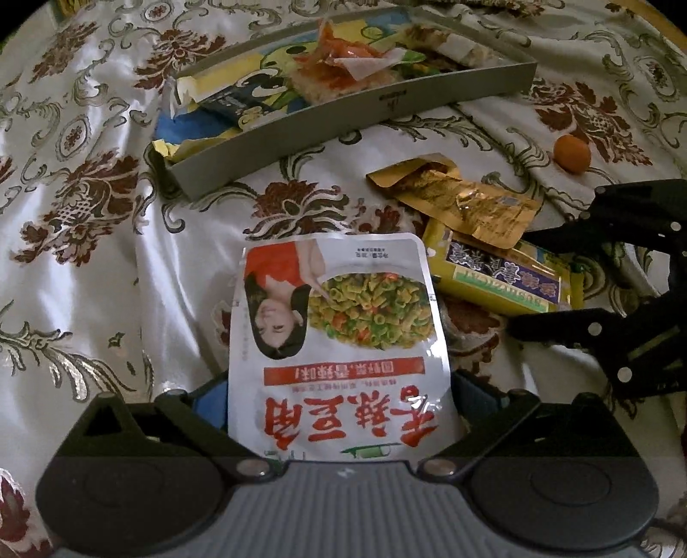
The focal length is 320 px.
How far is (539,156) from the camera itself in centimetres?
19.7

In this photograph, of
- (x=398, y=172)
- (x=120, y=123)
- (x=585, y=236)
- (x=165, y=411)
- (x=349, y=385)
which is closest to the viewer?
(x=165, y=411)

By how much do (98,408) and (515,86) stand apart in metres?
0.38

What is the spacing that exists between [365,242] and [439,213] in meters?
0.06

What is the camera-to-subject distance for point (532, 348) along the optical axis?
14.6cm

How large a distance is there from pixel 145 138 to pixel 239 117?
5.43 inches

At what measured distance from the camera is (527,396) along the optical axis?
0.09 meters

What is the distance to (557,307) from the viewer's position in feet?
0.49

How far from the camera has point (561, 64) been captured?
24.3 cm

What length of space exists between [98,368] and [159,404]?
0.10 meters

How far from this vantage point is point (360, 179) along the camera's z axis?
0.21 meters

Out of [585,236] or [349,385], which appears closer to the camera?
[349,385]

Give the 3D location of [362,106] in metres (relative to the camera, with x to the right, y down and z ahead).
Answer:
(0.011, -0.140, 0.203)

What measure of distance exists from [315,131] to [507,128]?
0.15 meters

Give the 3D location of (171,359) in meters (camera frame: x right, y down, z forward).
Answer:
(-0.081, 0.028, 0.129)

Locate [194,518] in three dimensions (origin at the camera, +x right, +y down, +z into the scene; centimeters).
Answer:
(-2.7, 3.9, 4.1)

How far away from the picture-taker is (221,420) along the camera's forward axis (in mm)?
111

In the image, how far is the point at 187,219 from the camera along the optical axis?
193 mm

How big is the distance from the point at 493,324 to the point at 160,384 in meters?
0.17

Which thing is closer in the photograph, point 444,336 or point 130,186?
point 444,336

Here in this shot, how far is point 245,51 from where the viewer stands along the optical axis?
30.7cm

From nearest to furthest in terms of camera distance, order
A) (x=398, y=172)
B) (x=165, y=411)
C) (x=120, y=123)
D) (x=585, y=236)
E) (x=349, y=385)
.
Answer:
(x=165, y=411)
(x=349, y=385)
(x=585, y=236)
(x=398, y=172)
(x=120, y=123)

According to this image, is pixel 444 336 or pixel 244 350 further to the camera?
pixel 444 336
